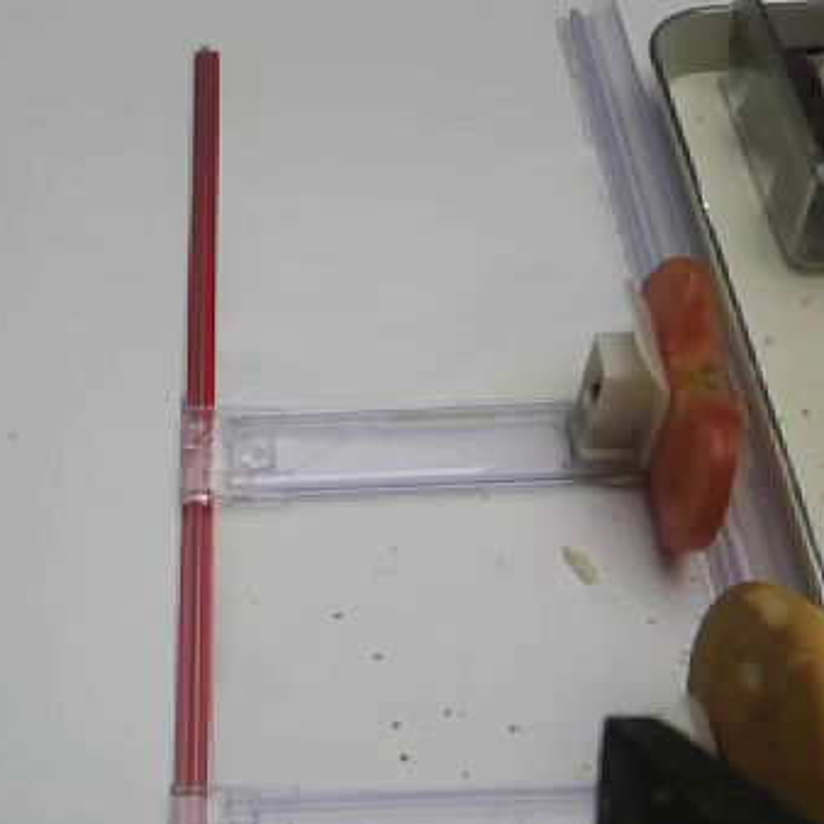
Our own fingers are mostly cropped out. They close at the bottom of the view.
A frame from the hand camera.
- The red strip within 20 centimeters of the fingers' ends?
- no
